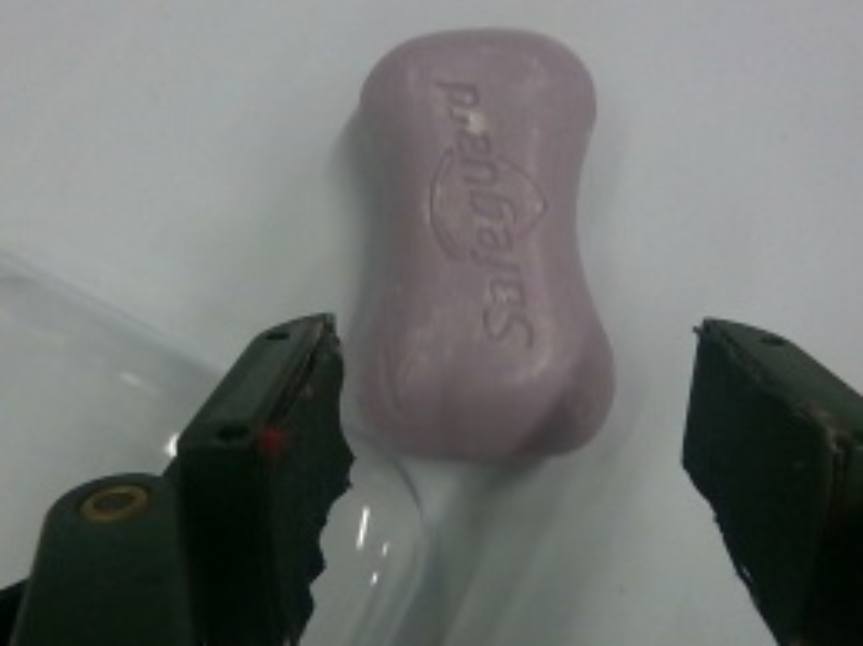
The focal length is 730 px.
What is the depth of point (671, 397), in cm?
15.8
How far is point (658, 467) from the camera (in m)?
0.155
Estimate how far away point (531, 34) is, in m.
0.151
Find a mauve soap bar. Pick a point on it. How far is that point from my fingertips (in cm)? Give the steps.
Where the fingertips would meet: at (514, 362), depth ≈ 11.2 cm
Mauve soap bar: at (488, 264), depth ≈ 13.4 cm
Forward = object depth - fingertip depth = 13.4 - 11.2 = 2.2 cm
Right of the fingertips ≈ -0.3 cm
Down from the fingertips ≈ -1.8 cm
Total distance = √(forward² + right² + down²) = √(2.2² + (-0.3)² + (-1.8)²) = 2.9 cm
